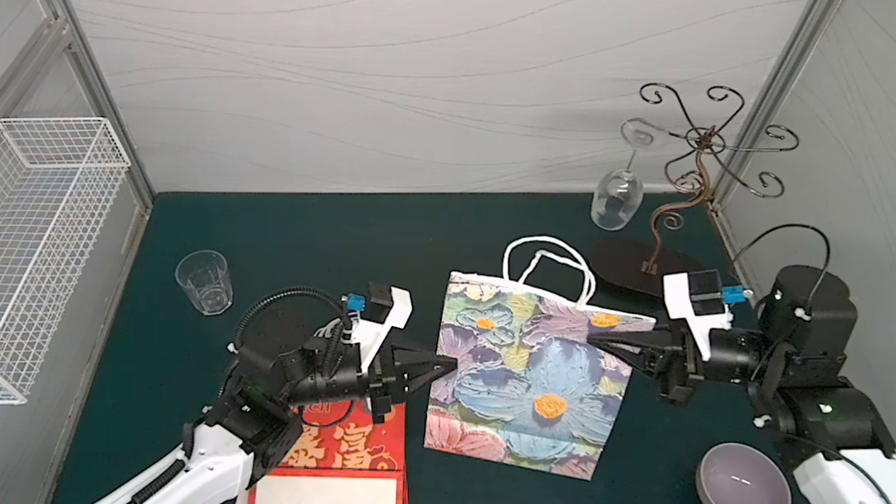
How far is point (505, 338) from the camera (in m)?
0.651
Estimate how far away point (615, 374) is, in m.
0.647
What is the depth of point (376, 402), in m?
0.627
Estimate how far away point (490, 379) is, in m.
0.681
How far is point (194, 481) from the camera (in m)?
0.522
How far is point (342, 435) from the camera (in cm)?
87.9
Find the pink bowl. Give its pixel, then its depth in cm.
(740, 487), 84.6 cm
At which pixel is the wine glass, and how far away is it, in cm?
(616, 197), 94.8 cm
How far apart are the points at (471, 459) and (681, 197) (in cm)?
53.1
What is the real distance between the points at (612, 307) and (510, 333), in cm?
11.1
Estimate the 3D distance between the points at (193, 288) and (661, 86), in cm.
83.7
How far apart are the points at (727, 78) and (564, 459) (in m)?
0.755
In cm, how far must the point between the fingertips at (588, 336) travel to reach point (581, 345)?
2.1
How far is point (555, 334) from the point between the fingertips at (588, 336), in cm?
3.4
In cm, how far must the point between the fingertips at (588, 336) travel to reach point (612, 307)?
4.9
